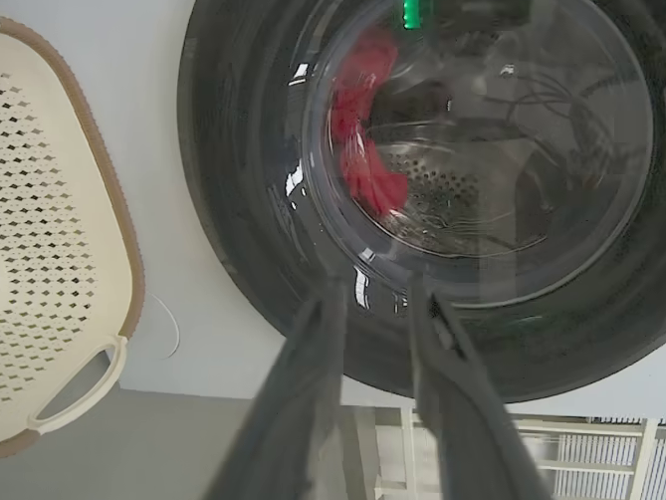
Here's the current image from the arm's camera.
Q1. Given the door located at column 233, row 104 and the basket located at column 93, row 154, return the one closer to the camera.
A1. the door

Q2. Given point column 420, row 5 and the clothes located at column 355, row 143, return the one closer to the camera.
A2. point column 420, row 5

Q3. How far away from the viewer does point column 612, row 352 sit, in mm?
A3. 386mm

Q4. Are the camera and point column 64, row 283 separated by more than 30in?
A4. no

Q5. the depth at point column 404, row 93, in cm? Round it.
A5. 44cm

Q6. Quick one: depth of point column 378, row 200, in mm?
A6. 492mm

